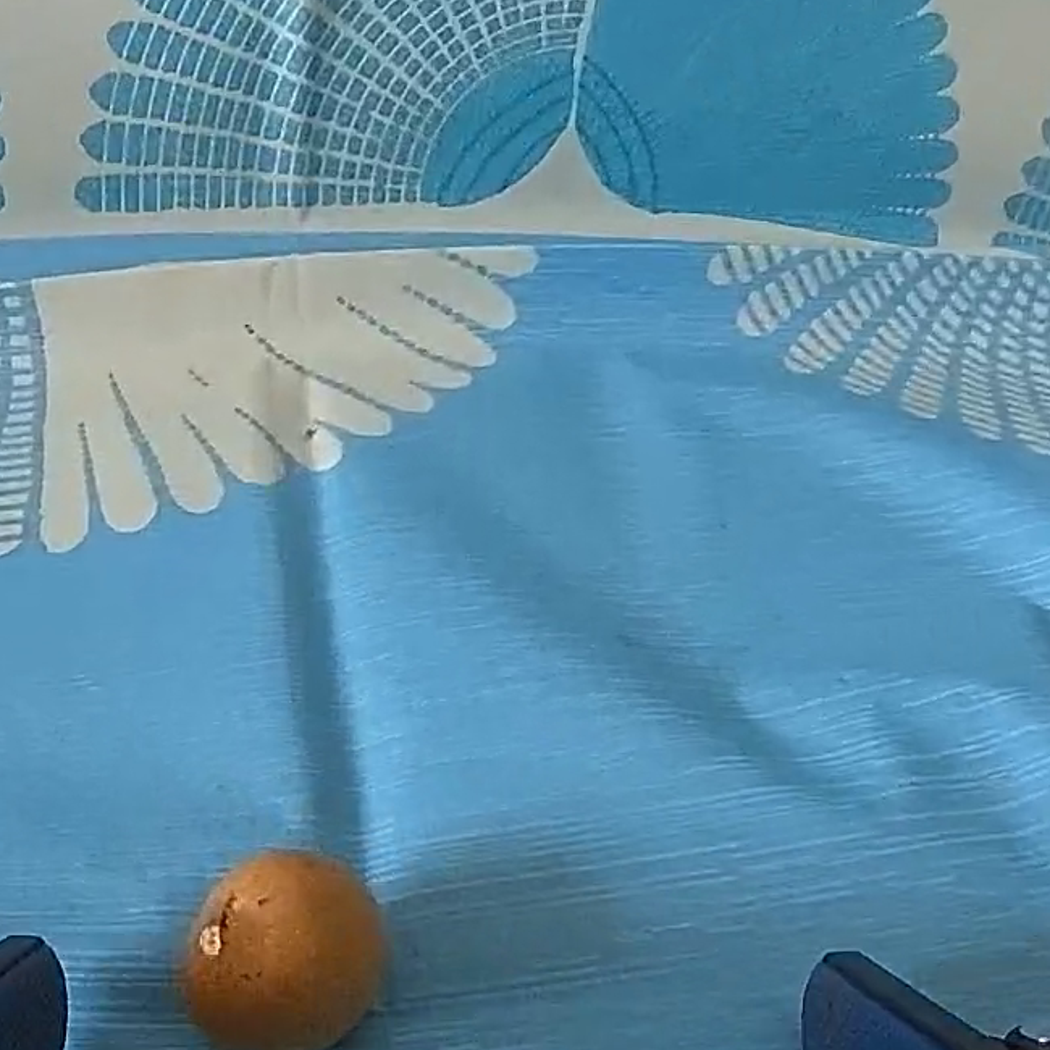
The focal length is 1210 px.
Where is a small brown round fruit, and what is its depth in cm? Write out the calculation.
Location: (281, 953)
Endpoints: (176, 957), (386, 957)
Apparent size = 386 - 176 = 210 px
Actual size ≈ 2.6 cm
Distance = focal length × actual size / apparent size = 1210 × 2.6 / 210 = 15.0 cm
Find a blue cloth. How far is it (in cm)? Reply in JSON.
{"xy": [932, 756], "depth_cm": 19.5}
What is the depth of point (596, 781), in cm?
19.1
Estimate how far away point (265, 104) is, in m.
0.315
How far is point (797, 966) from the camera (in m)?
0.166
